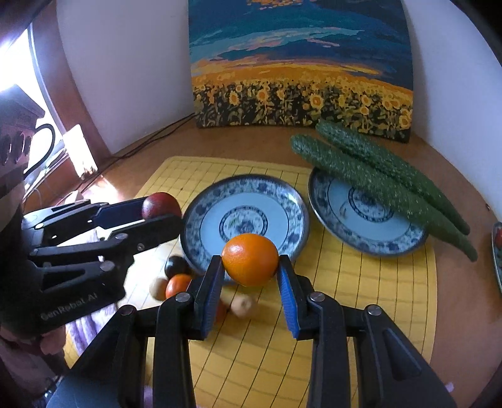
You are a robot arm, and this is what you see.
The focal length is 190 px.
What's the grasp width for the orange fruit near (x=250, y=257)?
(A) 1.6 cm
(B) 0.8 cm
(C) 0.4 cm
(D) 3.4 cm
-> (D)
Which one is closer to the lens, the long green bumpy cucumber near (x=382, y=187) or the orange fruit near (x=250, y=257), in this image?
(A) the orange fruit
(B) the long green bumpy cucumber
-> (A)
